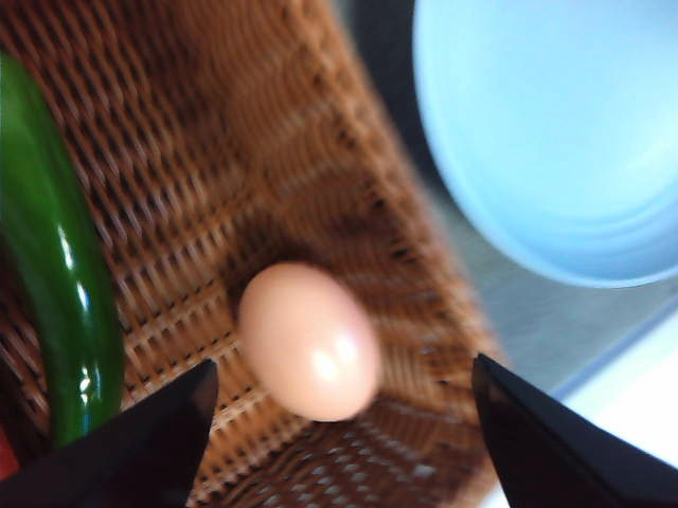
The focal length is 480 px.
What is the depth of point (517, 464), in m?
0.100
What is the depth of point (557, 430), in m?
0.087
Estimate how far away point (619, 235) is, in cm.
25.9
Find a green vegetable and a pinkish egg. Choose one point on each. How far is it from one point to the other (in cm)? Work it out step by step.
Green vegetable: at (58, 266), depth ≈ 14.1 cm
Pinkish egg: at (309, 341), depth ≈ 15.9 cm
Difference across the image ≈ 7.6 cm
Depth difference = 15.9 − 14.1 = 1.8 cm
Distance = √(difference across the image² + depth difference²) = √(7.6² + 1.8²) = 7.8 cm
